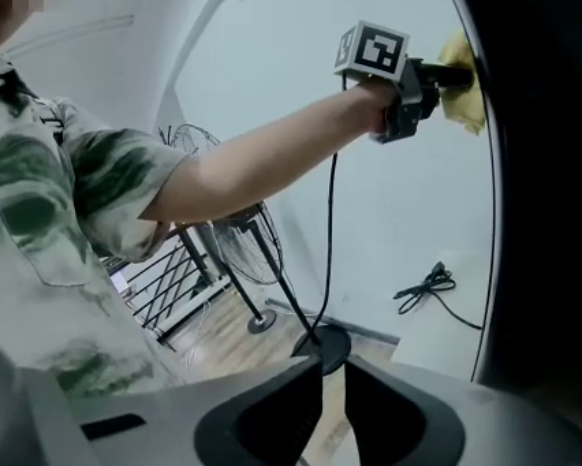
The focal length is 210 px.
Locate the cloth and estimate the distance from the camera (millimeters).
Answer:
[465, 100], 213 millimeters

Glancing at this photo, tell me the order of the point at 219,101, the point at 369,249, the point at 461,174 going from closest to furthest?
the point at 461,174
the point at 369,249
the point at 219,101

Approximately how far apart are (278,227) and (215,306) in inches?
65.96

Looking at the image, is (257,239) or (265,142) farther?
(257,239)

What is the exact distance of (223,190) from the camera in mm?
272

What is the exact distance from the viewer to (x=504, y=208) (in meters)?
0.060

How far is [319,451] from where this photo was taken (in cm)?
64.9

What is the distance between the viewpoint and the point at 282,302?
1.769 meters

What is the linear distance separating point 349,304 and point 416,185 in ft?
2.533

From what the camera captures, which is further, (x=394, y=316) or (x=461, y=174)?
(x=394, y=316)

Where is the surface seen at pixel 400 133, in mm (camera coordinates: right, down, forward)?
(147, -146, 255)

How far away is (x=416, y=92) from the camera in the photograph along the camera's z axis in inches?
8.21

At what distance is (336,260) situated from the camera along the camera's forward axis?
3.282 ft

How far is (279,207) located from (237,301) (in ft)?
5.072

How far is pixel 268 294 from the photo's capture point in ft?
6.174

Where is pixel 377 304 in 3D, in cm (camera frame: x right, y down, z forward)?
(43.5, 36.0, 94.7)

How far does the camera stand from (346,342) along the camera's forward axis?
112.2cm

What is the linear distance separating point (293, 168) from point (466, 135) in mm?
524
